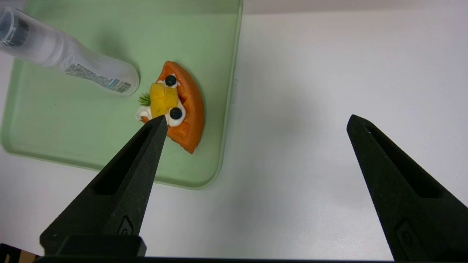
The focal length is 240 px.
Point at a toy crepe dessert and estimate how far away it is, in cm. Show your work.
Position in the image: (173, 100)
Edges: (150, 87), (203, 121)
Apparent size = √((203 - 150)² + (121 - 87)²) = 63 px
Physical size ≈ 7.0 cm
Distance = focal length × physical size / apparent size = 240 × 7.0 / 63 = 26.7 cm
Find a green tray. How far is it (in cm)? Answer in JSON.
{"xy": [70, 123], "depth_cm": 35.8}
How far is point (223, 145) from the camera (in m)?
0.29
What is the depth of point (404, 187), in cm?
7.2
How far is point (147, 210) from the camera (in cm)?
31.1
